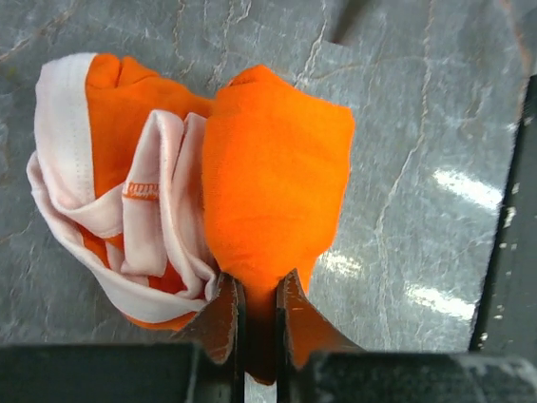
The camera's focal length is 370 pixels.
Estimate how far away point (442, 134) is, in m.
0.208
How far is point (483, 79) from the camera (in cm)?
22.2
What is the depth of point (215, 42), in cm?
17.2
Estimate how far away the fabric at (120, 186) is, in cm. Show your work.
Physical size: about 9.1 cm
Opposite edges: (116, 58), (125, 313)
Size in the image = sqrt((125 - 116)^2 + (313 - 58)^2) = 255 px
Distance = focal length * physical size / size in the image = 370 * 9.1 / 255 = 13.2 cm
